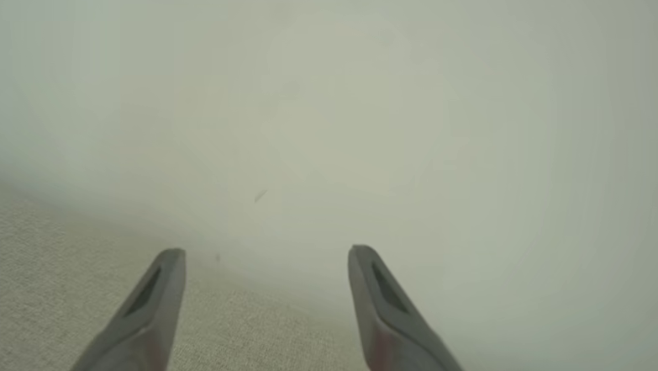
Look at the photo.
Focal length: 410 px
**Question:** Which has the lower depth value, point (307, 13) or point (160, 166)?
**Answer:** point (307, 13)

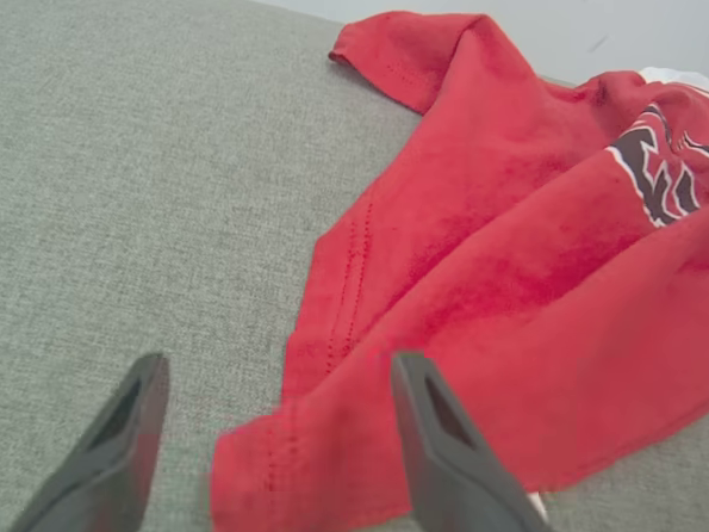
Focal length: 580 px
**Question:** Which has the lower depth value, point (311, 260) or point (240, 53)?
**Answer:** point (311, 260)

